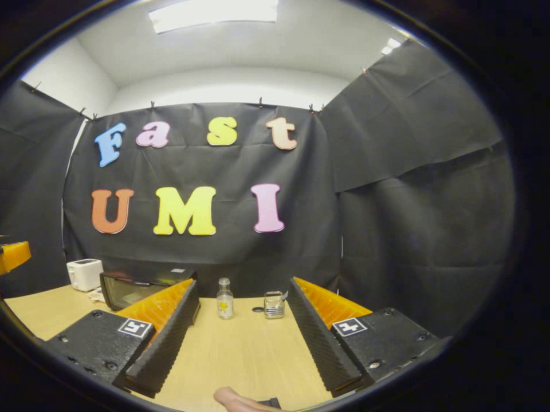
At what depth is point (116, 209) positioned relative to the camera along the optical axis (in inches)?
30.55

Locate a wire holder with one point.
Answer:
[274,304]

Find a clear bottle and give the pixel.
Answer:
[224, 298]

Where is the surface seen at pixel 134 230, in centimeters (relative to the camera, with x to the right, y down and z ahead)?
(-77.7, 15.9, 80.3)

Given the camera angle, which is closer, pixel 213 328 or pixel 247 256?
pixel 213 328

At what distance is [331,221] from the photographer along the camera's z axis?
1.041 meters

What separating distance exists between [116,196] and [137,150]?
0.366 meters

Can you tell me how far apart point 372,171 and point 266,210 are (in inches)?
24.05

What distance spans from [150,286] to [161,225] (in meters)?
0.502

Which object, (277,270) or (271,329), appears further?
(277,270)

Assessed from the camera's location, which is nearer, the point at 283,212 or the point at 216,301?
the point at 216,301

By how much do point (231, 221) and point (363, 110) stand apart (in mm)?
1028

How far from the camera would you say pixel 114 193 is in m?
0.775

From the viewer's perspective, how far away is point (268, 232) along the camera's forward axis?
98.8cm

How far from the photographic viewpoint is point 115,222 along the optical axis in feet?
2.488

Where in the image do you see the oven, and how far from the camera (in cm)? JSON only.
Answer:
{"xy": [133, 289], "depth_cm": 42.3}

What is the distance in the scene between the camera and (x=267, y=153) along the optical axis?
3.498ft

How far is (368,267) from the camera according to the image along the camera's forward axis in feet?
2.588

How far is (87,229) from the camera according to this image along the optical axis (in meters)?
0.645

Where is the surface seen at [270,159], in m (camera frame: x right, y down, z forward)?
(-0.019, -0.311, 1.072)
